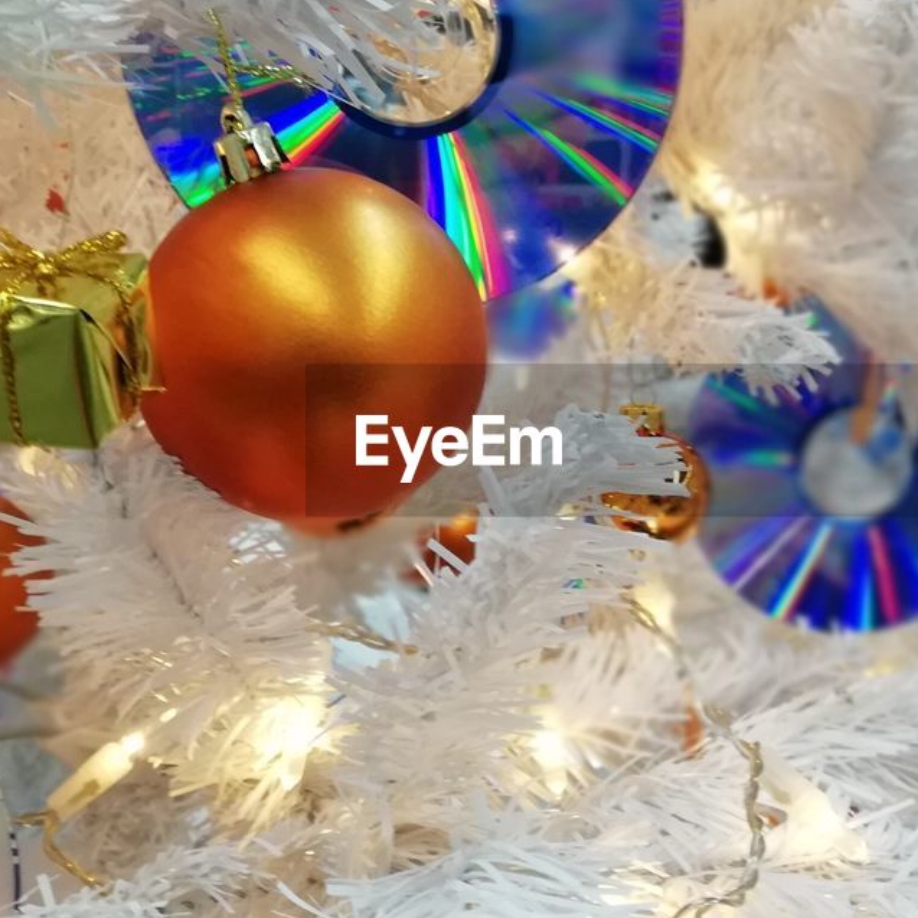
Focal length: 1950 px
(1) Can you measure pixel <765, 116> to the gold gift box ornament at <36, 339>? [cm]
Solution: ~22.6 cm.
(2) How far is pixel <206, 729> located from the ornament hanging loop at <238, 124>? [cm]
Solution: ~13.5 cm.
(3) Depth of the gold gift box ornament at <36, 339> from the viewer? [cm]
Solution: ~40.0 cm.
(4) What is the direct line distance between pixel <5, 130> and pixel <797, 56>? [cm]
Solution: ~20.6 cm.
